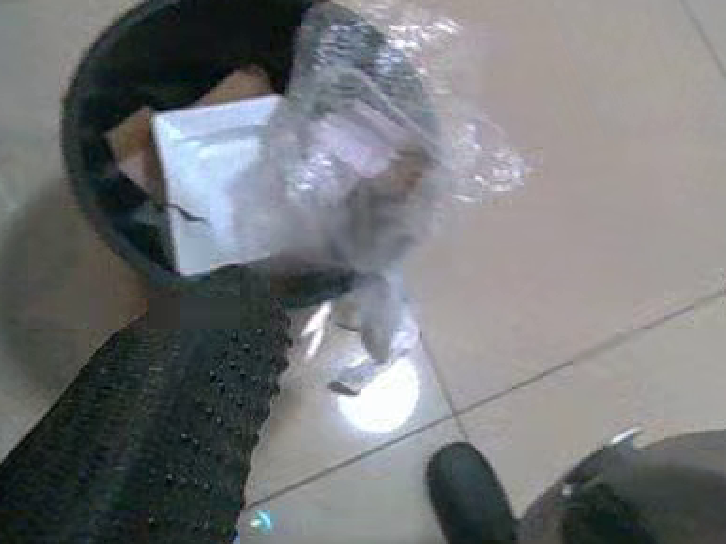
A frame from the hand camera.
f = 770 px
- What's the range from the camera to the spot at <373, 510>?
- 26.5 inches
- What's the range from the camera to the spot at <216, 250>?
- 19.7 inches
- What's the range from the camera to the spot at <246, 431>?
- 3.5 inches
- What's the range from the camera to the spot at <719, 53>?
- 35.0 inches
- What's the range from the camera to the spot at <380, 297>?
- 20.5 inches
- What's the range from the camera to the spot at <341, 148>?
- 18.9 inches
